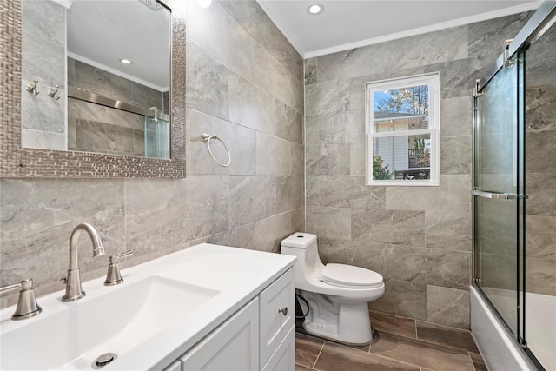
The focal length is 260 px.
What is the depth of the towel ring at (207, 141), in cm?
135.2
